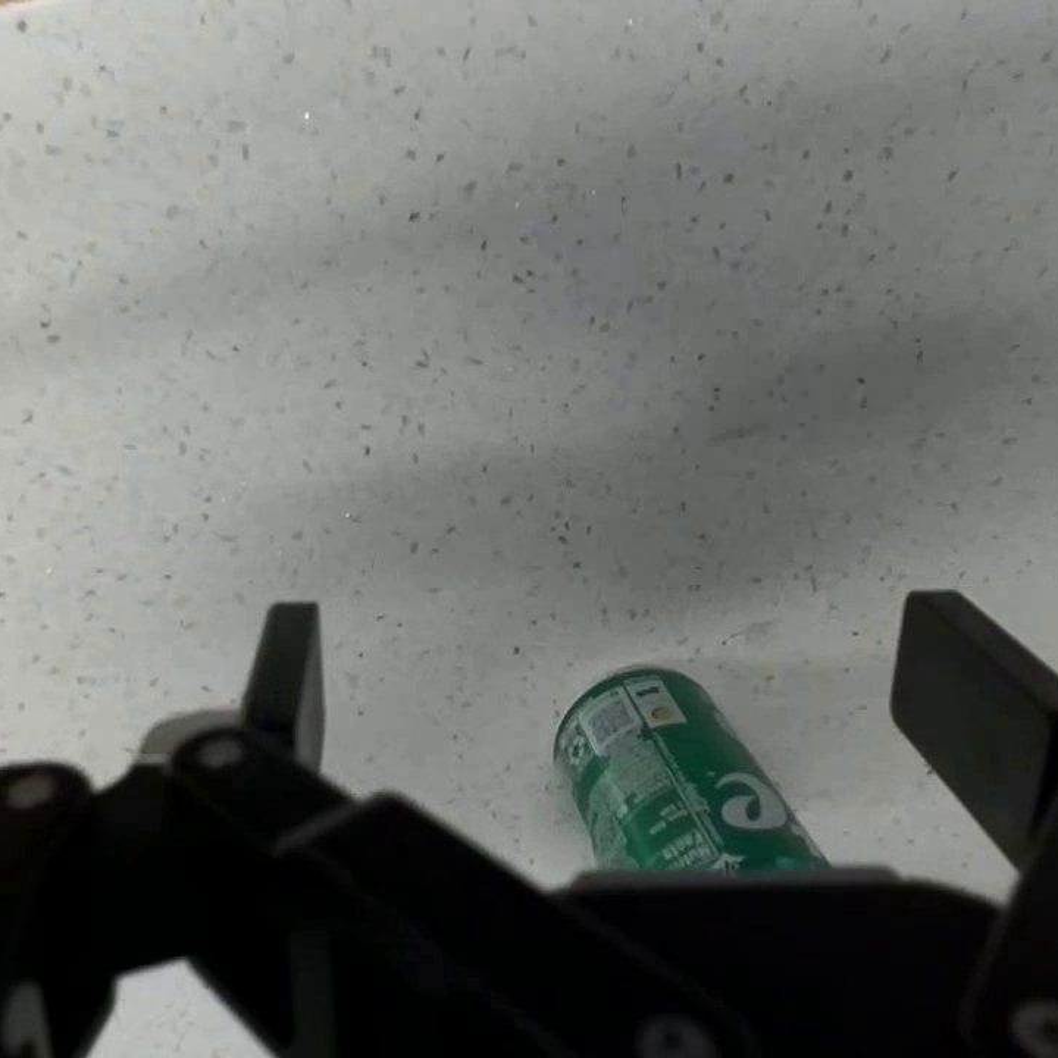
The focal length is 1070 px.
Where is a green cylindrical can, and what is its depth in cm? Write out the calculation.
Pixel: (681, 803)
Edges: (595, 854), (746, 749)
Span in the image = sqrt((746 - 595)**2 + (854 - 749)**2) = 184 px
Physical span ~ 5.3 cm
Depth = focal length * physical span / span in the image = 1070 * 5.3 / 184 = 30.8 cm
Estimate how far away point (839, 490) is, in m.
0.337
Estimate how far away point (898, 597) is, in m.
0.356
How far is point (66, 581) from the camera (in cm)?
31.2
